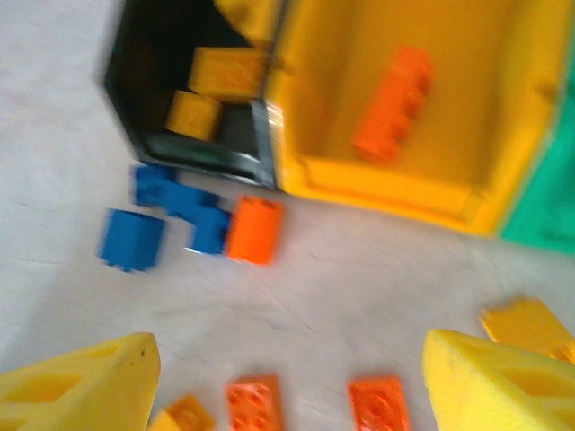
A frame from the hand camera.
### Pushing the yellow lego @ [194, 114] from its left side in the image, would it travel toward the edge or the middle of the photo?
the middle

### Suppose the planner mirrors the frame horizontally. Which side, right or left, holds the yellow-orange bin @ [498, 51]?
left

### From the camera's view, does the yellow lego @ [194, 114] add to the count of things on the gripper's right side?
no

